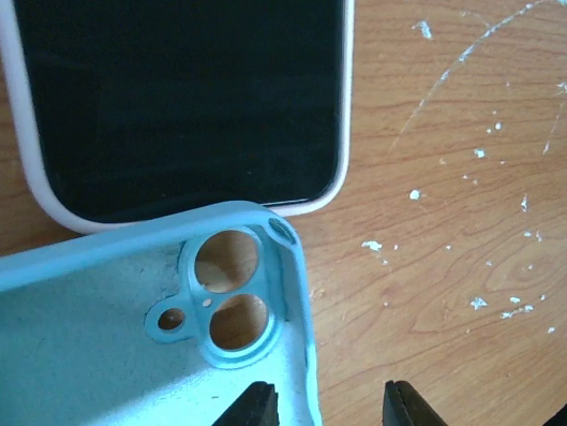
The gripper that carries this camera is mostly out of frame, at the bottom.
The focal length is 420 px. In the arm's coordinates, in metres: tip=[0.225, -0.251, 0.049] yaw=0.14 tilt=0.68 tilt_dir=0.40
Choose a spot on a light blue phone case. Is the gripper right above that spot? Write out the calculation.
Light blue phone case: pixel (100, 397)
Spot straight below the gripper: (266, 356)
Error right in the picture ≈ -0.041 m
Error up in the picture ≈ 0.003 m
Picture right, in the arm's axes = (cos(yaw), sin(yaw)) = (cos(0.14), sin(0.14)) = (0.990, 0.140)
Picture up, in the arm's axes = (-sin(yaw), cos(yaw)) = (-0.140, 0.990)
Move = error right · picture right + error up · picture up = -0.041 · (0.990, 0.140) + 0.003 · (-0.140, 0.990) = (-0.041, -0.003) m
Target = tip + move = (0.225, -0.251) + (-0.041, -0.003) = (0.184, -0.254) m
Length of the move = √((-0.041)² + (-0.003)²) = 0.041 m
Lined up (within 0.02 m)? 0.041 ≥ 0.02, so no
